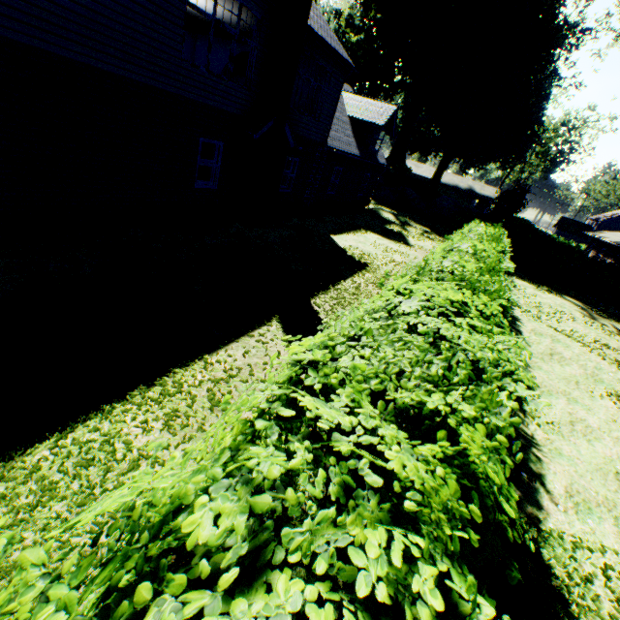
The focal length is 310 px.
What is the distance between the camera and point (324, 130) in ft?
51.1

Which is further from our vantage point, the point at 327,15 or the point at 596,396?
the point at 327,15

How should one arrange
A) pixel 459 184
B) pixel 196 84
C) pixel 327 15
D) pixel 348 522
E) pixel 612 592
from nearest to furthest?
1. pixel 348 522
2. pixel 612 592
3. pixel 196 84
4. pixel 327 15
5. pixel 459 184

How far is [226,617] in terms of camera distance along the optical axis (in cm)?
115

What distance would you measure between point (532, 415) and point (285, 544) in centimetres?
800

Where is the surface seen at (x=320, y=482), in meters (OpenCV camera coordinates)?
(0.06, 0.94, 1.68)

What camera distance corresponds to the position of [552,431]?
7051 mm

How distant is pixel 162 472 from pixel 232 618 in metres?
0.76

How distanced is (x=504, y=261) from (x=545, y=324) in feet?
21.8

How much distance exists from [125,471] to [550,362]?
12.2m

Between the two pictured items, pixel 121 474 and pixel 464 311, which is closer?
pixel 121 474

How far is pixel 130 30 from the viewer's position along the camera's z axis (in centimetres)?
724

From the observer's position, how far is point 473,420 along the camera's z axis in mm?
2646

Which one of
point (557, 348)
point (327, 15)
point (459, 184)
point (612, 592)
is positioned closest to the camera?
point (612, 592)

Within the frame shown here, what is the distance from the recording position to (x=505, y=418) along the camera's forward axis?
267cm

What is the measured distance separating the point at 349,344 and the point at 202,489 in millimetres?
1723

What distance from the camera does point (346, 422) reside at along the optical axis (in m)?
2.13

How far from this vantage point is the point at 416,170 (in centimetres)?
6919

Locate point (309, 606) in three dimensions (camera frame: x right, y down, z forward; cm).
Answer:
(0, 123, 128)

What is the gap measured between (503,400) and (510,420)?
0.22m

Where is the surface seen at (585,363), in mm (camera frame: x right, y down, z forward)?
(9523, 1858, 10711)

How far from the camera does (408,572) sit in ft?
5.48
